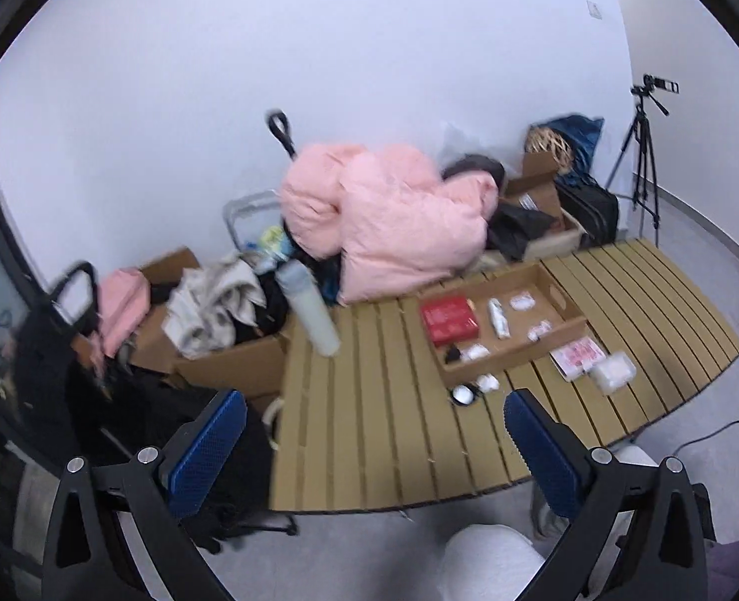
- shallow cardboard tray visible?
- Yes
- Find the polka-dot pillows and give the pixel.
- I can't see the polka-dot pillows here.
- Depth reading at the pink packet near 578,356?
- Approximately 48.7 cm
- what is distance between the tall white bottle near 308,308 and point 406,451
- Approximately 32.7 cm
- point 285,245 vs the red box near 448,319, which is further away
- Point 285,245
